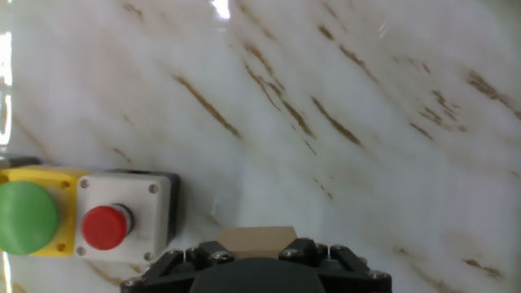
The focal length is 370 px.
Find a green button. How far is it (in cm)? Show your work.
Pixel: (29, 220)
Edge pixels: (29, 182), (29, 253)
Span in the image = 253 − 182 = 71 px
Physical span ≈ 5.6 cm
Depth = focal length × physical span / span in the image = 370 × 5.6 / 71 = 29.2 cm
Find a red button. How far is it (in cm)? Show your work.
Pixel: (103, 223)
Edge pixels: (80, 228), (126, 228)
Span in the image = 126 − 80 = 46 px
Physical span ≈ 3.4 cm
Depth = focal length × physical span / span in the image = 370 × 3.4 / 46 = 27.3 cm
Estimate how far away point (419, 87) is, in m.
0.377
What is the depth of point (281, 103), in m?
0.377
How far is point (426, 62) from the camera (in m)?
0.377
